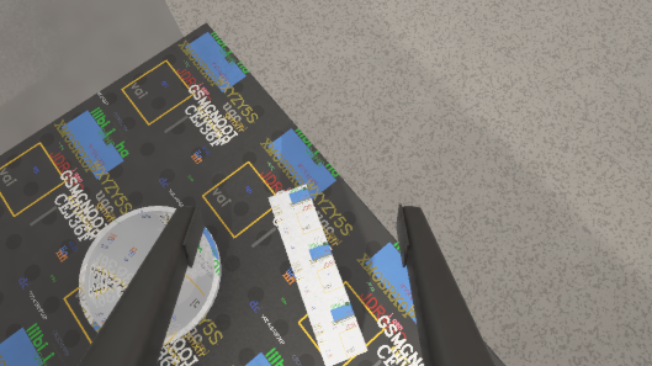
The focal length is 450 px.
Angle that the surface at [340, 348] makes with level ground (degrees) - 0°
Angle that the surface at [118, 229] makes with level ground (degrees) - 77°
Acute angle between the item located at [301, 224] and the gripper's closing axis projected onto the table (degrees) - 70°
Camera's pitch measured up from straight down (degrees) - 17°
